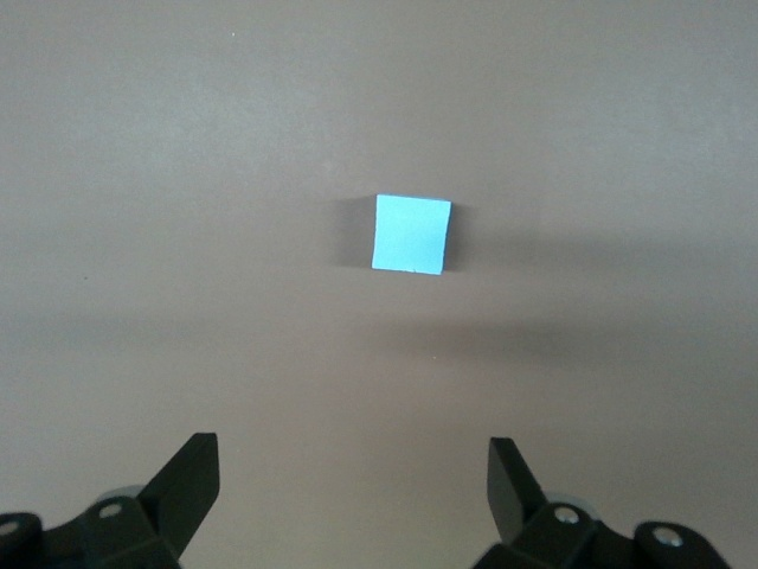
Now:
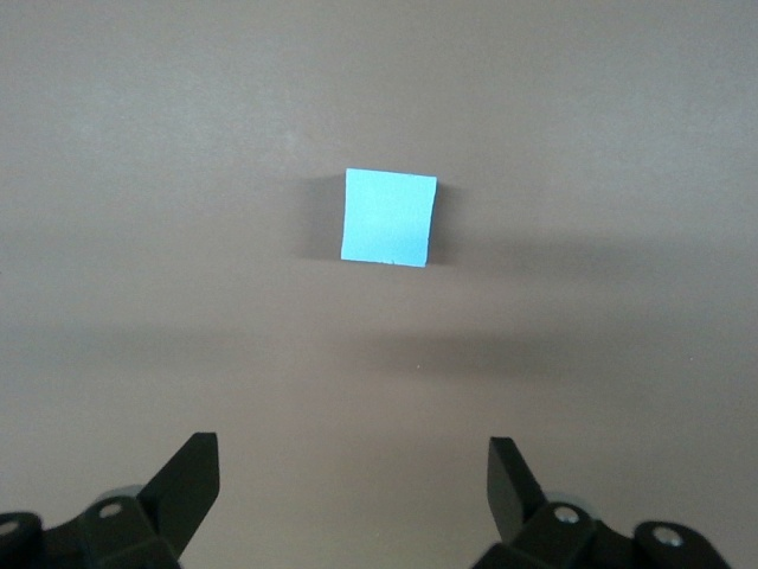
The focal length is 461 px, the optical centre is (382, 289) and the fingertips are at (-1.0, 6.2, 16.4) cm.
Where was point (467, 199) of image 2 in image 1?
[477, 216]
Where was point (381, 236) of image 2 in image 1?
[405, 249]
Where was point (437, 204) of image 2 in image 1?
[451, 222]
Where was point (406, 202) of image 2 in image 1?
[426, 221]
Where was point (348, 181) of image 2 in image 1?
[378, 205]
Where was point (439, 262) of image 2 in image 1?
[453, 270]
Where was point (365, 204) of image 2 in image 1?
[392, 223]
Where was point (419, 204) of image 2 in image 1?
[437, 223]
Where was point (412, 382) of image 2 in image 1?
[428, 369]
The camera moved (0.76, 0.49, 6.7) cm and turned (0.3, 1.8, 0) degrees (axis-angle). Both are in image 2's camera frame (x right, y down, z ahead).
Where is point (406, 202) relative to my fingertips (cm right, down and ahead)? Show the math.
Match in image 1: (426, 221)
Lens distortion: small
With the camera's turn undone = (426, 221) rotated by (-0.3, -1.8, 0) degrees = (411, 224)
Parallax in y = 224 - 202 = 22 px
Pixels from centre = 224 - 289 = -65 px
Depth = (focal length * move down - pixels from centre * move ahead) / parallax = (461 * 0.49 - (-65) * 6.7) / 22 = (225.89 - (-435.5)) / 22 = 661.39 / 22 = 30.1 cm
Right of the camera = (x - centre x) * depth / focal length = (406 - 382) * 30.1 / 461 = 1.6 cm
Down from the camera = (y - centre y) * depth / focal length = (202 - 289) * 30.1 / 461 = -5.7 cm
From the fingertips = (right, down, depth) - fingertips = (1.6, -5.7, 30.1) - (-1.0, 6.2, 16.4) = (2.6, -11.9, 13.7) cm
If I closed now, would that point be between the fingertips? no
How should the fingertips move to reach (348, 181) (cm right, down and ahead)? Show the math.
Match in image 1: (378, 205)
Lens distortion: small
With the camera's turn undone = (378, 205) rotated by (-0.3, -1.8, 0) degrees = (364, 207)
Parallax in y = 207 - 181 = 26 px
Pixels from centre = 207 - 289 = -82 px
Depth = (focal length * move down - pixels from centre * move ahead) / parallax = (461 * 0.49 - (-82) * 6.7) / 26 = (225.89 - (-549.4)) / 26 = 775.29 / 26 = 29.8 cm
Right of the camera = (x - centre x) * depth / focal length = (348 - 382) * 29.8 / 461 = -2.2 cm
Down from the camera = (y - centre y) * depth / focal length = (181 - 289) * 29.8 / 461 = -7.0 cm
From the fingertips = (right, down, depth) - fingertips = (-2.2, -7.0, 29.8) - (-1.0, 6.2, 16.4) = (-1.2, -13.2, 13.4) cm
If I closed now, would that point be between the fingertips? no
